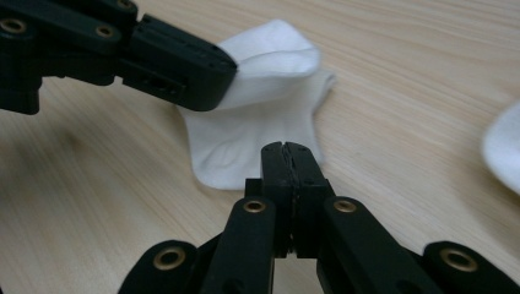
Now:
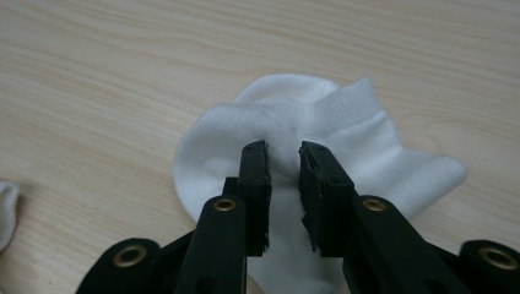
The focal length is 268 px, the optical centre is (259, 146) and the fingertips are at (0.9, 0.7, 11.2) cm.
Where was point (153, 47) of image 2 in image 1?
[392, 30]
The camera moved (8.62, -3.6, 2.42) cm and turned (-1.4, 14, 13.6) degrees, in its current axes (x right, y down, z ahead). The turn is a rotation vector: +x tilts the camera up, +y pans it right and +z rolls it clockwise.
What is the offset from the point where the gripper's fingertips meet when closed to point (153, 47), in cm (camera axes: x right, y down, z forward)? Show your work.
Same point in image 1: (392, 30)
Lens distortion: small
Corrected for the turn = (392, 30) rotated by (1.4, -14, -13.6) degrees = (291, 12)
Disparity in x = 291 - 153 = 138 px
Pixels from centre = 291 - 259 = 32 px
Depth = (focal length * move right - pixels from centre * move ahead) / disparity = (268 * 8.62 - 32 * 2.42) / 138 = (2310.16 - 77.44) / 138 = 2232.72 / 138 = 16.2 cm
Right of the camera = (x - centre x) * depth / focal length = (153 - 259) * 16.2 / 268 = -6.4 cm
Down from the camera = (y - centre y) * depth / focal length = (47 - 146) * 16.2 / 268 = -6.0 cm
From the fingertips = (right, down, depth) - fingertips = (-6.4, -6.0, 16.2) - (0.9, 0.7, 11.2) = (-7.3, -6.7, 5.0) cm
Between the fingers? no
